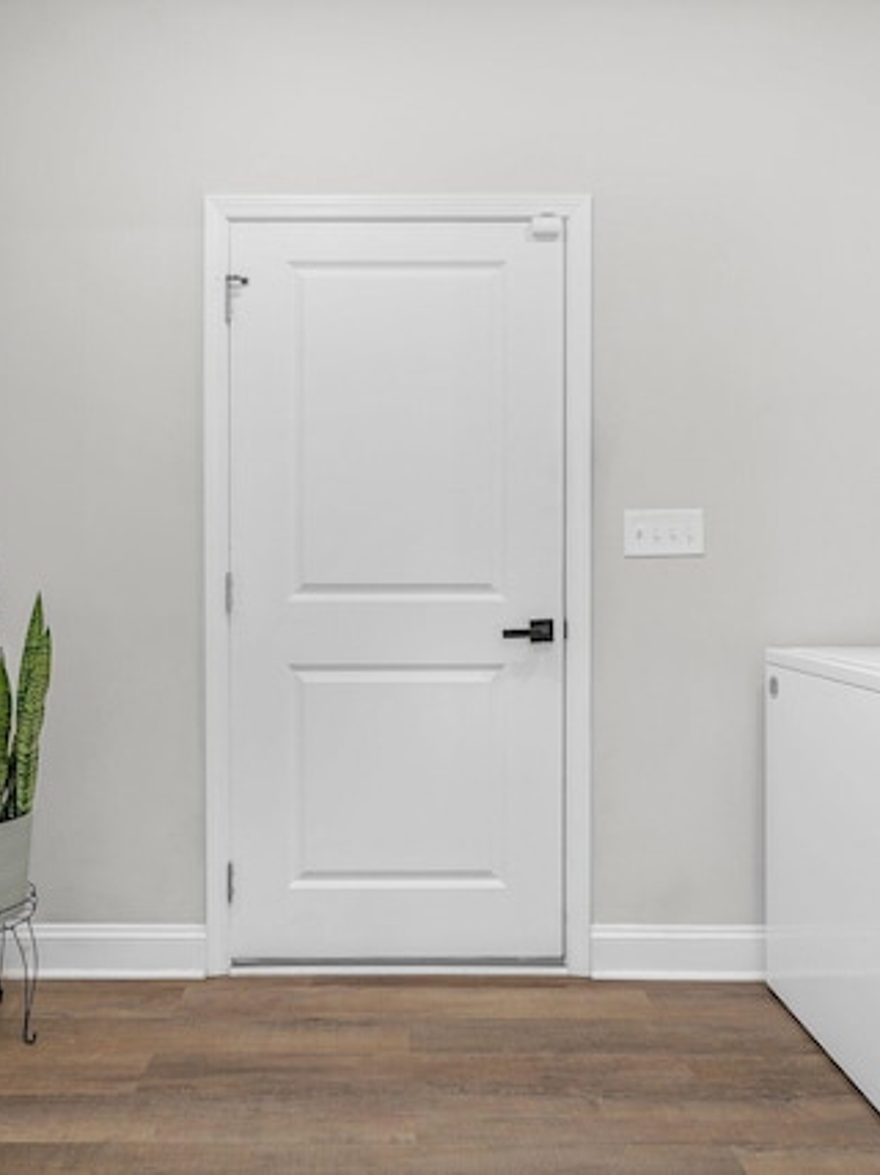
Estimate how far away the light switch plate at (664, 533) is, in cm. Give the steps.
Edge pixels: (623, 532), (705, 532)
Physical span ≈ 20.6 cm
Apparent span = 705 - 623 = 82 px
Focal length ≈ 980 px
Distance = focal length · physical span / apparent span = 980 · 20.6 / 82 = 246.2 cm
